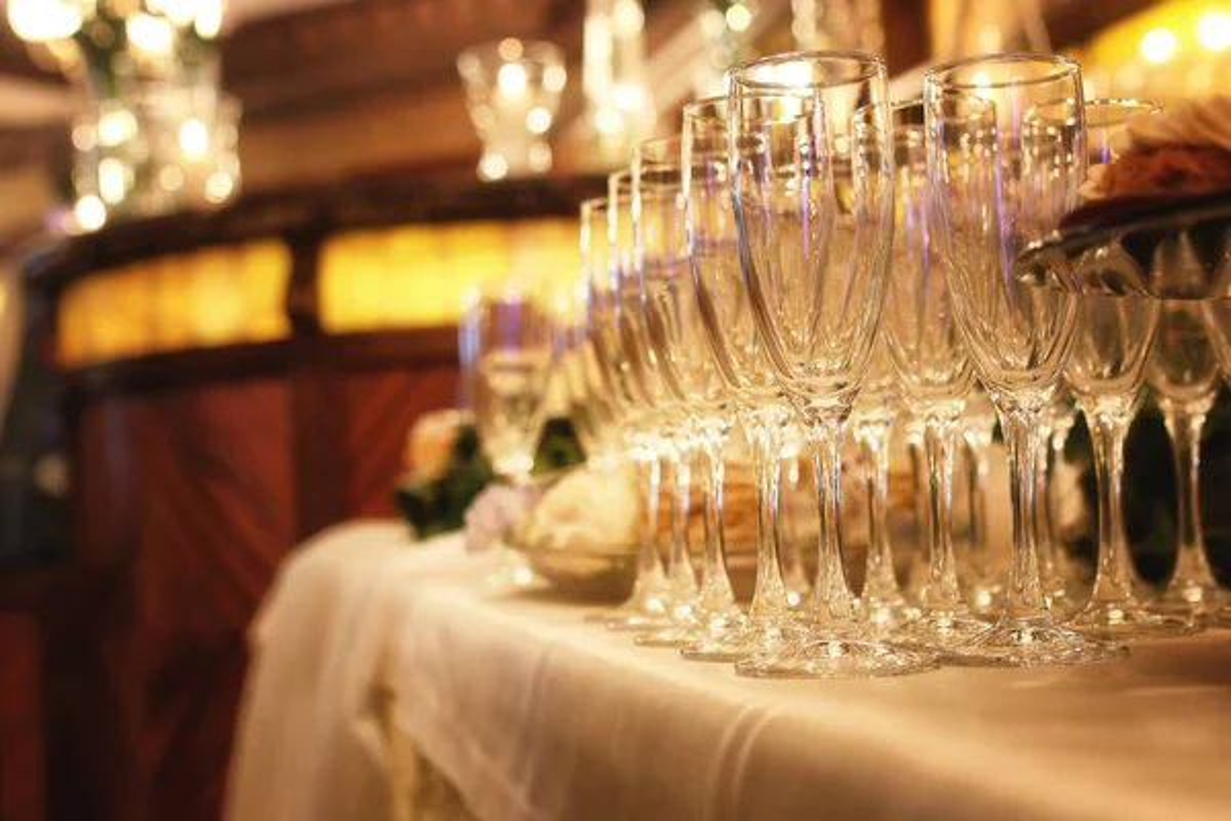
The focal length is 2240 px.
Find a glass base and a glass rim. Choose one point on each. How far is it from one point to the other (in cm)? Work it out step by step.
Glass base: pixel (836, 659), depth ≈ 73.9 cm
Glass rim: pixel (1004, 58), depth ≈ 76.1 cm
Offset across the image ≈ 21.1 cm
Depth offset = 76.1 − 73.9 = 2.2 cm
Total distance = √(offset across the image² + depth offset²) = √(21.1² + 2.2²) = 21.2 cm
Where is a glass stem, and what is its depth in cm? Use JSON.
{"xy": [1022, 520], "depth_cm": 75.8}
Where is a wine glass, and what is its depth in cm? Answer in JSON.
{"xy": [817, 298], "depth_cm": 74.5}
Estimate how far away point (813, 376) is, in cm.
75.7
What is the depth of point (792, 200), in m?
0.745
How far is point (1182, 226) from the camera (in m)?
0.650
